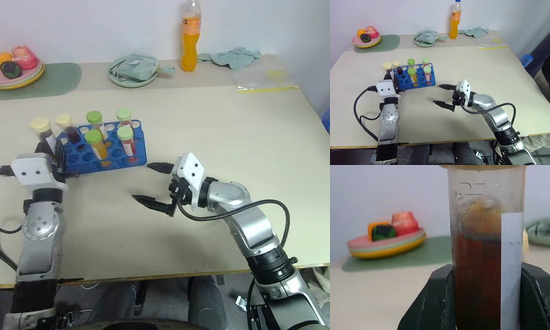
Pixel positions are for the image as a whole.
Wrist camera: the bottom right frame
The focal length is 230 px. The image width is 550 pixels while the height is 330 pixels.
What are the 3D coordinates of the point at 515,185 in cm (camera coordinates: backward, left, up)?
(-7.0, -2.4, 2.0)

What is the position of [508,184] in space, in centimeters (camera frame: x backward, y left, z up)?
(-7.0, -2.2, 2.0)

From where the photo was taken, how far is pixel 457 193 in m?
0.075

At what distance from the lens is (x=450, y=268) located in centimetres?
8.7

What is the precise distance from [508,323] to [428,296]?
31mm

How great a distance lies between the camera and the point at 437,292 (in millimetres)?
70

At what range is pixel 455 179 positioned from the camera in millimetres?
75

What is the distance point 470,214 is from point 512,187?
0.016m

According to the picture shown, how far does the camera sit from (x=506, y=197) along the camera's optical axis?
0.070 metres

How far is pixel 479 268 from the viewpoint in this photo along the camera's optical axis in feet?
0.241

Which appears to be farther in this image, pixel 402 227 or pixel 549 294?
pixel 402 227

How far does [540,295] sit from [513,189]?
3.4 centimetres

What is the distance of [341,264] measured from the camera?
58.1 centimetres

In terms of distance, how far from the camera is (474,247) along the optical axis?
0.240 ft

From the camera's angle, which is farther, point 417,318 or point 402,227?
point 402,227

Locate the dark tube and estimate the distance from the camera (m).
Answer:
(482,284), 0.074 m
